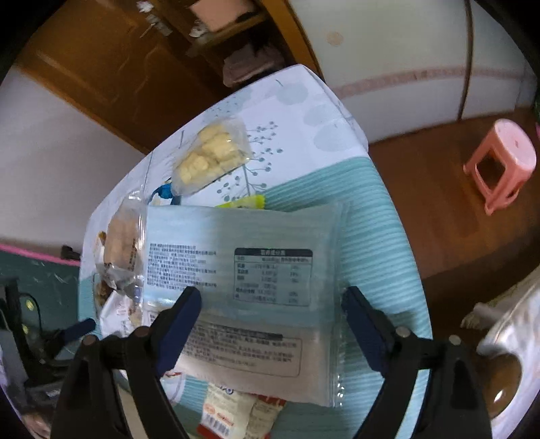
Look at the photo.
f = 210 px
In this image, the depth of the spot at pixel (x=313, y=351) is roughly 10 cm.
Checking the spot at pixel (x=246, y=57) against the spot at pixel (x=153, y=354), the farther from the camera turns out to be the spot at pixel (x=246, y=57).
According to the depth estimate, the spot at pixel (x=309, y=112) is 18 cm from the camera.
